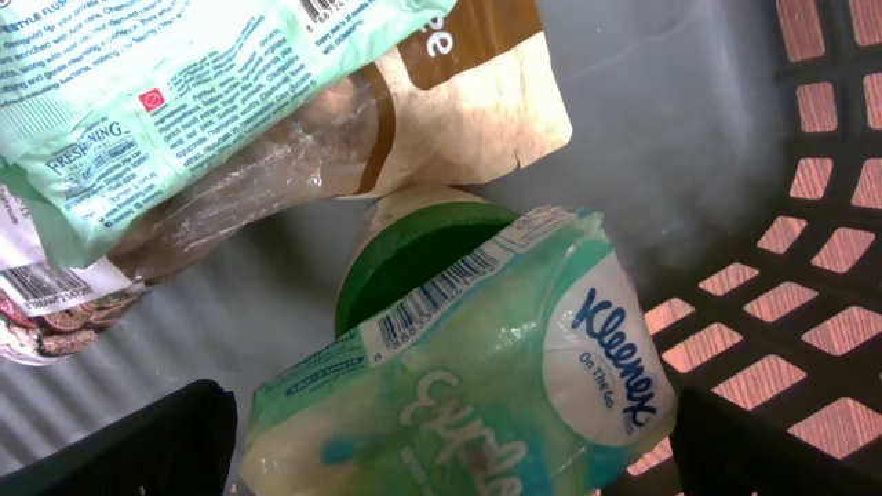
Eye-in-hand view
can u tell if the white barcode sticker at <47, 290> is left or right of gripper
Tell me briefly.

Easy: left.

Measure the gap from the fingertips to the green-and-white package at <491, 391>. Tell me briefly.

roughly 2.4 cm

Is the gripper lined up with the green lid at <436, 234> to within 2 cm?

No

